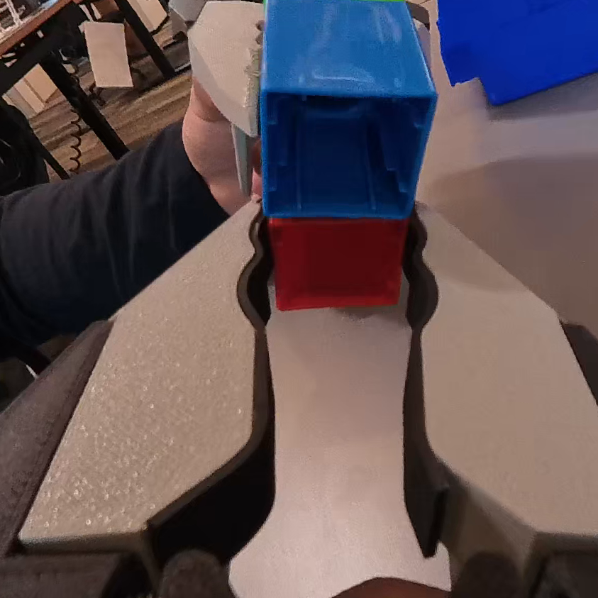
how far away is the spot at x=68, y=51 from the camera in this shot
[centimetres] ~420.6cm
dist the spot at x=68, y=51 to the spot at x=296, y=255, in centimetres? ~477.0cm
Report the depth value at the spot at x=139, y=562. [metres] ~0.066m
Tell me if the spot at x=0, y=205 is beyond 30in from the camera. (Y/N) N
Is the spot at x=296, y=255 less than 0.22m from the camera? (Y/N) Y
